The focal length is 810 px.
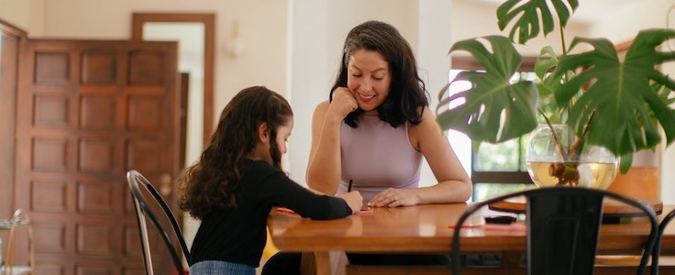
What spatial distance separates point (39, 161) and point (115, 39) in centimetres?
101

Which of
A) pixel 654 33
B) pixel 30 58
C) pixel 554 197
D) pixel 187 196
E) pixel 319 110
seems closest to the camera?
pixel 554 197

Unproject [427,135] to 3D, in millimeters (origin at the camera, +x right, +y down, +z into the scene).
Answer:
(269, -7, 2395)

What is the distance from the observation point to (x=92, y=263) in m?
5.61

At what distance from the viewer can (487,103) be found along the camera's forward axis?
66.8 inches

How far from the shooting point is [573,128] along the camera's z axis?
1688 millimetres

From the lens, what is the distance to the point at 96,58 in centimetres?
569

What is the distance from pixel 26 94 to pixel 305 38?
117 inches

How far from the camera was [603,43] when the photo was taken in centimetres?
166

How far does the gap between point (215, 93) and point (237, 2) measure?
2.40 feet

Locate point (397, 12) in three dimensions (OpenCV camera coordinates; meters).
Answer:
(0.27, -0.56, 3.61)

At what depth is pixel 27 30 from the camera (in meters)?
5.70

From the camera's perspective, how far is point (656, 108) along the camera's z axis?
1673 millimetres

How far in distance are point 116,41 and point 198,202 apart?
4.01 metres

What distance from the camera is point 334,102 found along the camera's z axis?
2344 mm

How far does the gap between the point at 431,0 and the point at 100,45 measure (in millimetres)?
2941

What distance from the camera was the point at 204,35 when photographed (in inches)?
245

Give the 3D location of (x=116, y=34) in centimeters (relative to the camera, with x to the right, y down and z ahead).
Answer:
(-169, -79, 616)

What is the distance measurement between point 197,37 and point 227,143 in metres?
4.39

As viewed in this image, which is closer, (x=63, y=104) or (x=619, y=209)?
(x=619, y=209)

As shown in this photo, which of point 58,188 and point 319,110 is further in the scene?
point 58,188

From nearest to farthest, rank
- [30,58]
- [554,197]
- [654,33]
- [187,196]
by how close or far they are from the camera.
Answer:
1. [554,197]
2. [654,33]
3. [187,196]
4. [30,58]
